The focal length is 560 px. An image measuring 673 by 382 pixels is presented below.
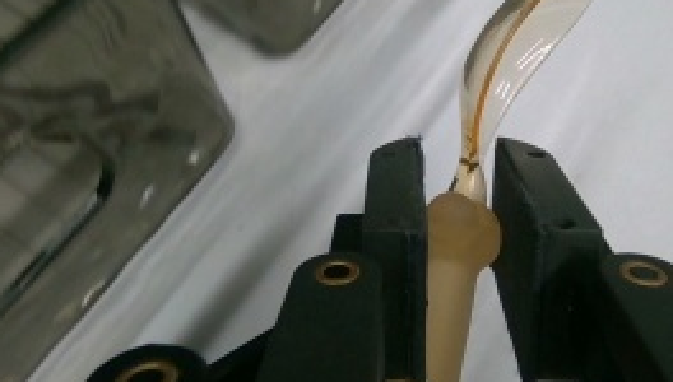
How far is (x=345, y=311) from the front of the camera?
0.212ft

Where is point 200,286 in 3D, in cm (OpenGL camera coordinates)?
(-3.5, -2.5, -15.3)

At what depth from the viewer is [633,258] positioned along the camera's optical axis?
0.069m

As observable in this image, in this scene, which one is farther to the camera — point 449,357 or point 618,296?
point 449,357

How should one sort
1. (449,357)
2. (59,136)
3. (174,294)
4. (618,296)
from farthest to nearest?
(174,294)
(59,136)
(449,357)
(618,296)

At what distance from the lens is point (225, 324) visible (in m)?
0.149

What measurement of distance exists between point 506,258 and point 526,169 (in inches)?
0.59

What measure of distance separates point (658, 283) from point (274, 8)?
0.124 metres

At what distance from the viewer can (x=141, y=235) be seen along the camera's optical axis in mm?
153

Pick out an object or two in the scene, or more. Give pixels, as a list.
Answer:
- clear amber spoon (528, 24)

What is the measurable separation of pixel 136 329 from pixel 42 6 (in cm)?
11.0

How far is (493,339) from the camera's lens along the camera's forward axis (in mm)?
143

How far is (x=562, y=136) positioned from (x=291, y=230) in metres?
0.085

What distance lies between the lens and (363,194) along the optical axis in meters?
0.159

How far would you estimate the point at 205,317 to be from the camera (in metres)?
0.151

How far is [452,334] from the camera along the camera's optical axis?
88 mm

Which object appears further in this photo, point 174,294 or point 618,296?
point 174,294

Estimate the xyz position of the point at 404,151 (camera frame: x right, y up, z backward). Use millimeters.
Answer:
(12, 7, -98)
